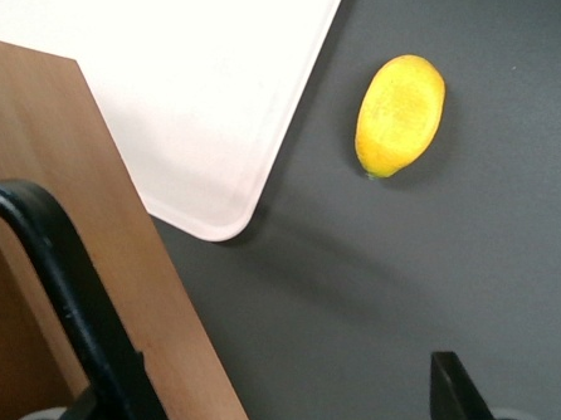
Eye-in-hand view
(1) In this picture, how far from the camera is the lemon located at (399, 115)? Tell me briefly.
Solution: Roughly 31.4 centimetres.
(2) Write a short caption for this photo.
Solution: A lemon sits on a grey surface near a white tray-like object, seen from above.
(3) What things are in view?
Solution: A yellow lemon, a white tray or board, a brown wooden-looking object and some black parts are on or above a grey surface.
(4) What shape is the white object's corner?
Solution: The white object's corner is rounded.
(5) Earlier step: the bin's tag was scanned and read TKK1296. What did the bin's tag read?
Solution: TKK1296
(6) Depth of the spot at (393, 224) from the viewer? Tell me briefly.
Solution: Somewhere near 36.8 centimetres.
